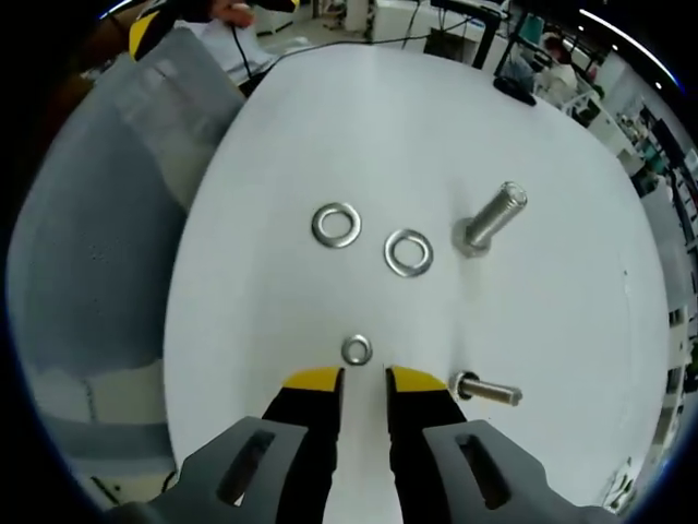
Question: When you look at this picture and think about how far things are from the camera, which would you say is nearer, the small washer located at x=358, y=349 or the small bolt located at x=486, y=391? Answer in a sentence.
Answer: Between the small washer located at x=358, y=349 and the small bolt located at x=486, y=391, the one that comes first in depth is the small bolt.

Question: Please work out how wide the small washer located at x=358, y=349 is. Tell me briefly.
Answer: The small washer located at x=358, y=349 is approximately 1.9cm in width.

Question: need distance the small washer located at x=358, y=349 to the small bolt located at x=486, y=391
Answer in a sentence.
Answer: distance from the small washer located at x=358, y=349 to the small bolt located at x=486, y=391 is roughly 8.1cm

